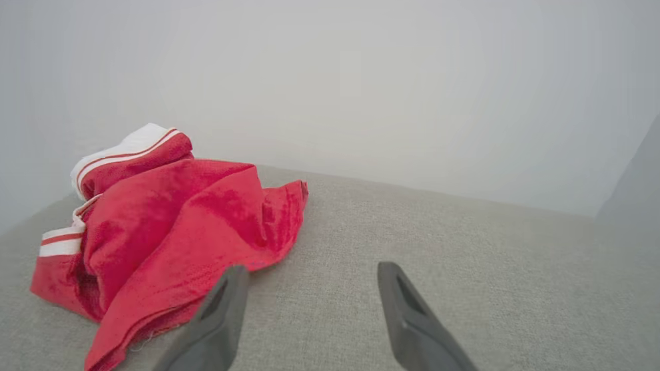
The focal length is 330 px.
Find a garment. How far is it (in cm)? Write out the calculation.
Position in the image: (180, 218)
Opposite edges: (47, 300), (247, 164)
Apparent span = sqrt((247 - 47)^2 + (300 - 164)^2) = 242 px
True span: about 19.1 cm
Depth = focal length * true span / apparent span = 330 * 19.1 / 242 = 26.0 cm
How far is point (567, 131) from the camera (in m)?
0.630
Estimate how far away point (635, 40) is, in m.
0.546
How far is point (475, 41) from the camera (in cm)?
56.9
